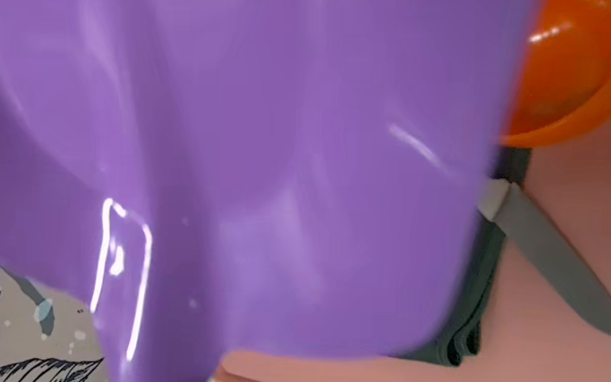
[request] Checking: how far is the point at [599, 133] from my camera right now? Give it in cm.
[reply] 39.4 centimeters
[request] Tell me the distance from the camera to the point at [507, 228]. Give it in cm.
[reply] 40.6 centimeters
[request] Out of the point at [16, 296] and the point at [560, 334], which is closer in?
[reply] the point at [560, 334]
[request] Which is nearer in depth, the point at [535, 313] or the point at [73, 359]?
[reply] the point at [535, 313]
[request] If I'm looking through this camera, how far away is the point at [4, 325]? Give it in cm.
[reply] 60.5 centimeters
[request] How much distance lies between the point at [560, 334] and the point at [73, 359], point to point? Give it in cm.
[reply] 53.6 centimeters
